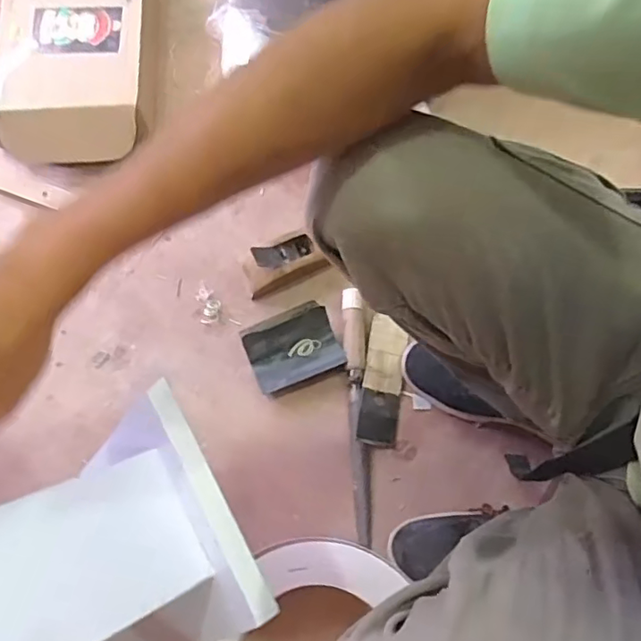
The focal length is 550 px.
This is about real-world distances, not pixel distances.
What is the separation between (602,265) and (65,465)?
0.636 metres

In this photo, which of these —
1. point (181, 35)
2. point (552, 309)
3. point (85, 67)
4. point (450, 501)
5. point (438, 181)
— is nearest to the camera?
point (438, 181)

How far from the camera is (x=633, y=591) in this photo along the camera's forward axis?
0.977ft

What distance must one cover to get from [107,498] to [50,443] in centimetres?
36.3

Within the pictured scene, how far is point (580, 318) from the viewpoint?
0.363 m

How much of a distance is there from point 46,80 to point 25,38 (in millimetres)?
84

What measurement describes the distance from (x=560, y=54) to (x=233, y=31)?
2.023ft

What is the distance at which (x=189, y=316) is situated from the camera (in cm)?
73.3

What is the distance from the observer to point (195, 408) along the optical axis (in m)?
0.688

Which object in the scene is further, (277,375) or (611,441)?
(277,375)

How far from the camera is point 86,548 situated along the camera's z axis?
357 mm

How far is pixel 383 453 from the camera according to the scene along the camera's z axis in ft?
2.252

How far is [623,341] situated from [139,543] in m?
0.358

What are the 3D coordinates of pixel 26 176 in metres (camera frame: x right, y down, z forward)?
(-0.423, -0.205, 0.782)

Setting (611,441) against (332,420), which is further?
(332,420)

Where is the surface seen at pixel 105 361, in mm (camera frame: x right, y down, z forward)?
(-284, 55, 711)

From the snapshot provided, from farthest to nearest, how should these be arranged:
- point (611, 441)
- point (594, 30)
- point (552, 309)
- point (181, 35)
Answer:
point (181, 35), point (611, 441), point (552, 309), point (594, 30)

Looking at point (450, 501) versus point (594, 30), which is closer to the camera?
point (594, 30)

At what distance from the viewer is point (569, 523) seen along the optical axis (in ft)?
1.210

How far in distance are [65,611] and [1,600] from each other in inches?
1.51

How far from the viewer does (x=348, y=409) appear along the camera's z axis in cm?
69.2

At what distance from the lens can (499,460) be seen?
2.209ft

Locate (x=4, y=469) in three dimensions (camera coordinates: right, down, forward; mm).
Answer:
(-406, 193, 680)
